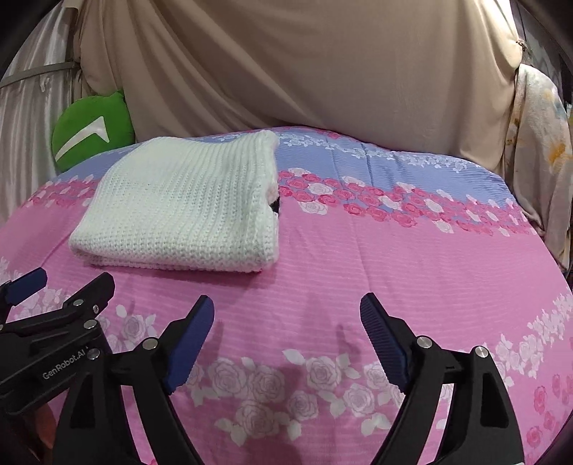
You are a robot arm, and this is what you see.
The real-world distance between the surface at x=422, y=80 and the surface at x=196, y=118 is approximately 64.0 centimeters.
The scene depth at the surface at x=341, y=116 is 48.0 centimeters.
The surface at x=341, y=116 lies at a distance from the surface at x=200, y=391 of about 58.5 centimeters.
Seen from the camera, the surface at x=455, y=265 lies at a depth of 20.0 centimeters.
Measured from the camera, the farther of the surface at x=123, y=339 and the surface at x=196, y=118 is the surface at x=196, y=118.
